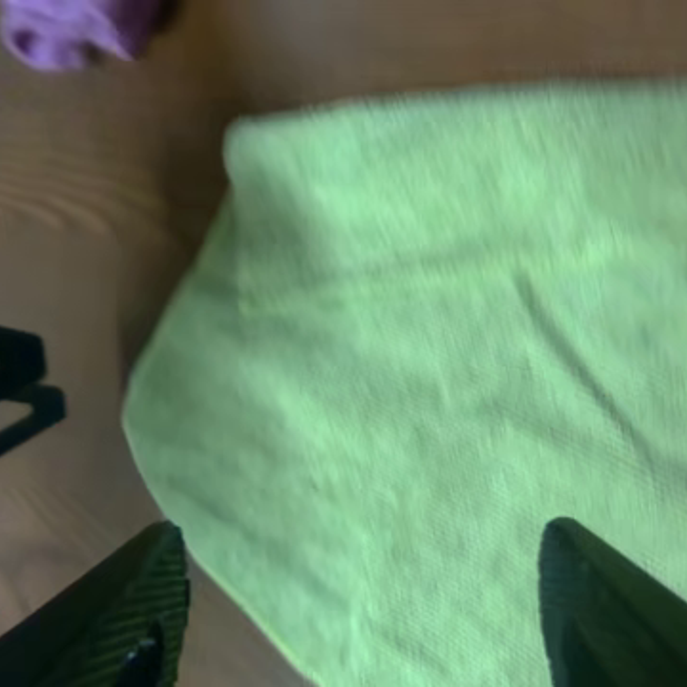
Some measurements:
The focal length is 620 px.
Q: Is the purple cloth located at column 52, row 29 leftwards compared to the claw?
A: Yes
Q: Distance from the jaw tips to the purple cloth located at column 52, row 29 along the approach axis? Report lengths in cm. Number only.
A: 34.7
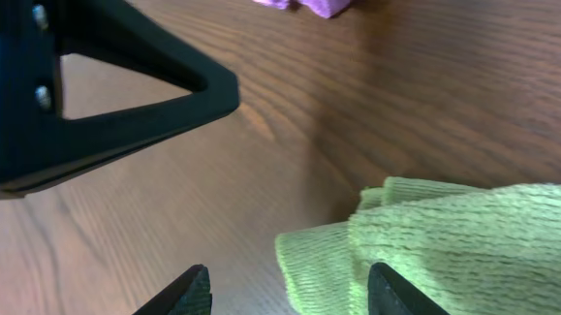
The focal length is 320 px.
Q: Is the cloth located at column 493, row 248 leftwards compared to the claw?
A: No
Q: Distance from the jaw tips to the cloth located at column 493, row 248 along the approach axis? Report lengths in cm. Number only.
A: 3.9
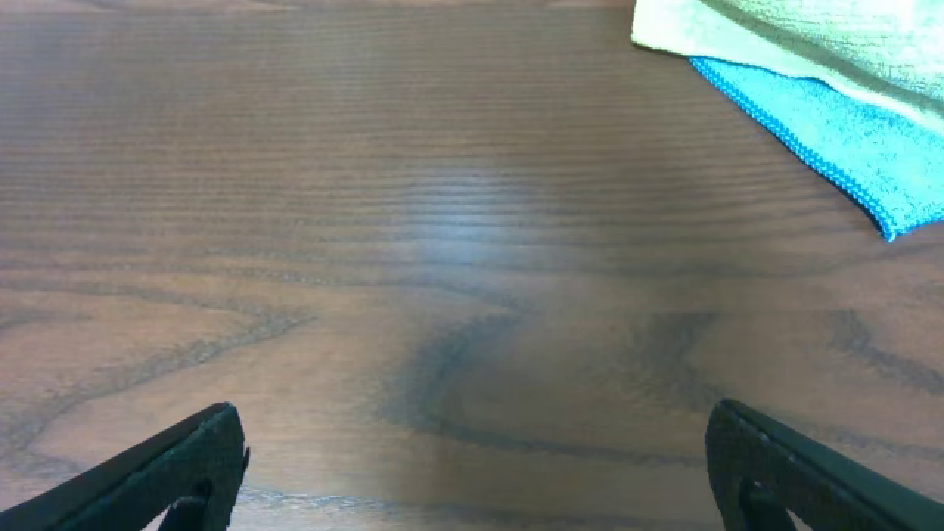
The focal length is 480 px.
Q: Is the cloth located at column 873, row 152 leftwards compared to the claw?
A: No
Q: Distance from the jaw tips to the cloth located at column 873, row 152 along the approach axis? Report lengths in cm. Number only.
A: 14.6
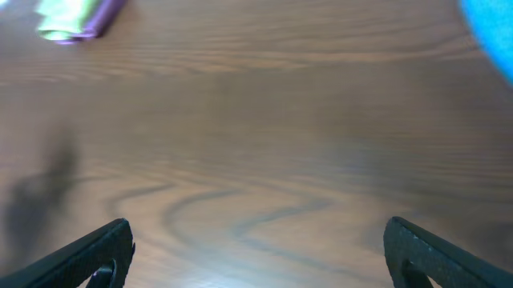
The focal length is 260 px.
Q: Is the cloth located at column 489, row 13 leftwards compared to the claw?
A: No
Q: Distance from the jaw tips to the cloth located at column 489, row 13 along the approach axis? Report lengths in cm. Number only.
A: 26.2
